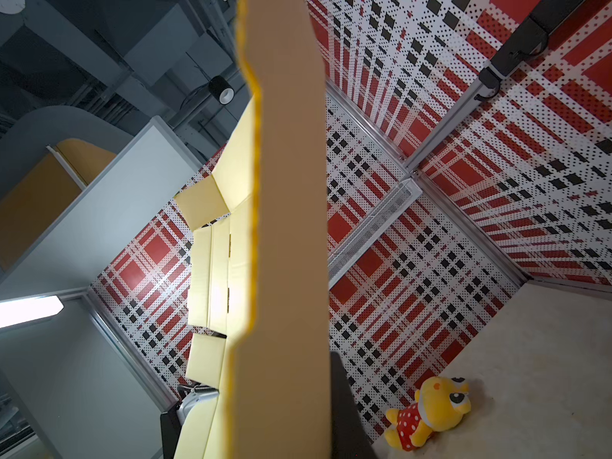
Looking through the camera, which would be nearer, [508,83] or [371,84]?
[508,83]

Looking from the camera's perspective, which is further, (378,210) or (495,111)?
(378,210)

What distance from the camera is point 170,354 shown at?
0.860 metres

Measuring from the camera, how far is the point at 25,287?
97.0 centimetres

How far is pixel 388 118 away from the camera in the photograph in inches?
28.09

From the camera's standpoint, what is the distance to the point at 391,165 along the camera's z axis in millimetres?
822

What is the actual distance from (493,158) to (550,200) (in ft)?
0.425

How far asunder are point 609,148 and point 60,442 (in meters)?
1.542

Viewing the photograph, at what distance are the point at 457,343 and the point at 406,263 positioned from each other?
0.881 ft

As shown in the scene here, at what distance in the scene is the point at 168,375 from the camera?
2.808 ft

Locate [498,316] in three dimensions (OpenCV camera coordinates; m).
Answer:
(0.531, 0.223, 0.684)

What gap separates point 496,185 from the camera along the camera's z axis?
567 mm

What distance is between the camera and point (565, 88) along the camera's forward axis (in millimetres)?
324

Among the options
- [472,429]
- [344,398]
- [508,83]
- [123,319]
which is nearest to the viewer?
[344,398]

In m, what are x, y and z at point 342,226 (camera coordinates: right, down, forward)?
(0.122, -0.009, 0.827)

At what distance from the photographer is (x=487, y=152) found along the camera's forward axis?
517mm

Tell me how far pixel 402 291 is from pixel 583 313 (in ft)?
1.304
